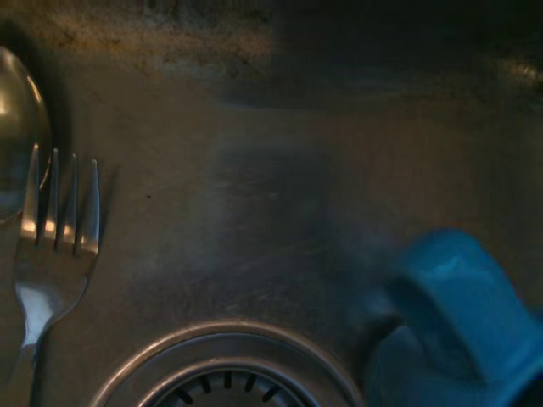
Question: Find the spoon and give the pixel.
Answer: (19, 127)

